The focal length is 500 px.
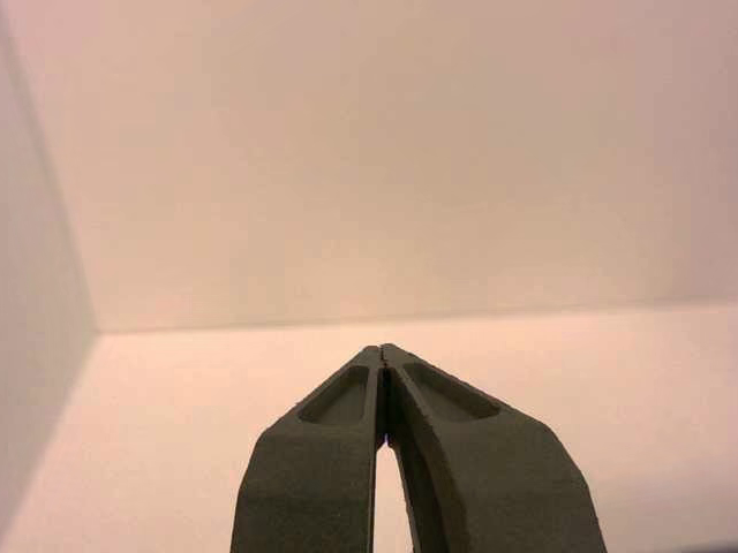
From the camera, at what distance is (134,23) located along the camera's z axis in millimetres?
460

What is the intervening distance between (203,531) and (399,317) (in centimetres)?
35.8

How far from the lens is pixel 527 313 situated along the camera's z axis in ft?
2.31

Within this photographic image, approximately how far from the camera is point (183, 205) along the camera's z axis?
0.56 m

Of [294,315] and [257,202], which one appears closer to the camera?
[257,202]

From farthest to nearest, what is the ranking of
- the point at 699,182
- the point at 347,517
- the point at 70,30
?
the point at 699,182 > the point at 70,30 > the point at 347,517

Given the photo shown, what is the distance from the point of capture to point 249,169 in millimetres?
549

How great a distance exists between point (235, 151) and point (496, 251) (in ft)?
1.13

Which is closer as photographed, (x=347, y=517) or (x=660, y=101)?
(x=347, y=517)

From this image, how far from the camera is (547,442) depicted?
79 millimetres

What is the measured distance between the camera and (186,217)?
1.868 feet

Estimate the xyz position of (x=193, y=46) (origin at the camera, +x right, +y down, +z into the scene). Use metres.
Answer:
(-0.170, -0.223, 0.476)

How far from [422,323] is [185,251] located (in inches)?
12.59

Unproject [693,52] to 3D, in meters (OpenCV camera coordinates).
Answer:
(0.346, -0.240, 0.545)

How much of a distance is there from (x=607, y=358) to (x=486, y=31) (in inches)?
16.31

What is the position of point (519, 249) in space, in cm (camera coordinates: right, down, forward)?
(19.3, -3.5, 65.2)

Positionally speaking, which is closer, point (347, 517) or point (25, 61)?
point (347, 517)

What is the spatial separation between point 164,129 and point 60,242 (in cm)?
18.3

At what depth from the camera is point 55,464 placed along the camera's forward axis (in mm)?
485

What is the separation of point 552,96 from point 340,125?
0.761ft

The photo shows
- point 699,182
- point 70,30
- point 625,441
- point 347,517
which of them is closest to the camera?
point 347,517

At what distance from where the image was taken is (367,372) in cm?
11.3

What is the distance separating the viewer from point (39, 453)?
0.49m
